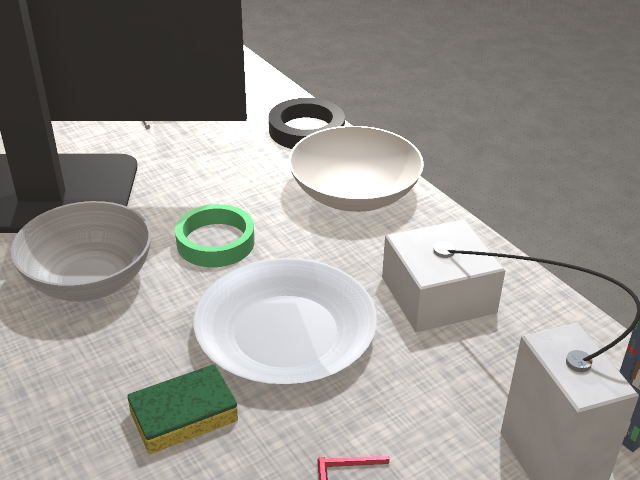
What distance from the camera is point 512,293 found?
98.1 centimetres

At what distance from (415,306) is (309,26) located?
2361 mm

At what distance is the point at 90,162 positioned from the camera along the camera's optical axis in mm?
1169

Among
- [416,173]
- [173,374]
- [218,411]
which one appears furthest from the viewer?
[416,173]

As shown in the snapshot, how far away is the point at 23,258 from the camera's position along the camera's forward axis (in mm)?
965

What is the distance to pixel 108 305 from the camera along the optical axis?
3.142 feet

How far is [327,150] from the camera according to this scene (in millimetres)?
1170

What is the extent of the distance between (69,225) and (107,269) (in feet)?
0.242

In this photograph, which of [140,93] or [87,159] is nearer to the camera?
[140,93]

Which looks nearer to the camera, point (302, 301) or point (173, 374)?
point (173, 374)

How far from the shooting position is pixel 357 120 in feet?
8.482

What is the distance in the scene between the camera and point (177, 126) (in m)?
1.266

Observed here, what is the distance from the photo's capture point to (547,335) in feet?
2.426

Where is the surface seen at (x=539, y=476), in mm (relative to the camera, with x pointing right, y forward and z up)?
(194, 759, -209)

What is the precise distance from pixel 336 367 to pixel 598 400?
10.60 inches

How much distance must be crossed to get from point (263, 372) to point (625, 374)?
0.344m

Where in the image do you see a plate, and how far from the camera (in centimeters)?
(285, 321), 93.5 centimeters

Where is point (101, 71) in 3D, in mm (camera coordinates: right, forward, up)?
(-258, 1015, 199)
